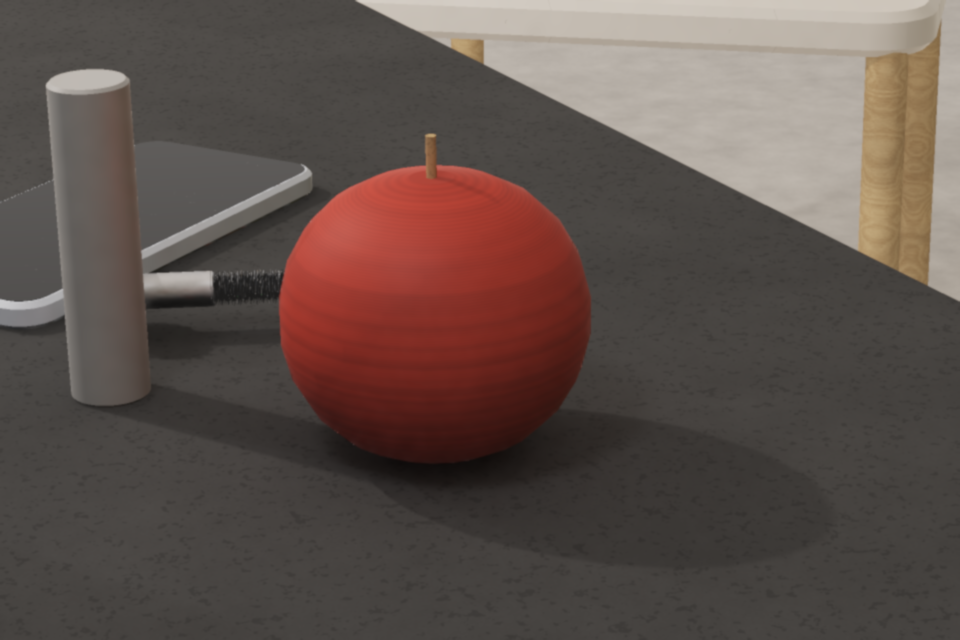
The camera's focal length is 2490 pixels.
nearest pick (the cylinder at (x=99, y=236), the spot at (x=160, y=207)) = The cylinder at (x=99, y=236)
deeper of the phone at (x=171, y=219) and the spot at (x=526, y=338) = The phone at (x=171, y=219)
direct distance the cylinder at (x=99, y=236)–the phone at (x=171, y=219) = 131 mm
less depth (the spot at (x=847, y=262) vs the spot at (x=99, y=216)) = The spot at (x=99, y=216)
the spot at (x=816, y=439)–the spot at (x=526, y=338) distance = 87 mm
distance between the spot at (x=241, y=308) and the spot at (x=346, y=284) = 139 mm
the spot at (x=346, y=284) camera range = 566 mm
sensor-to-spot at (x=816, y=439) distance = 609 mm
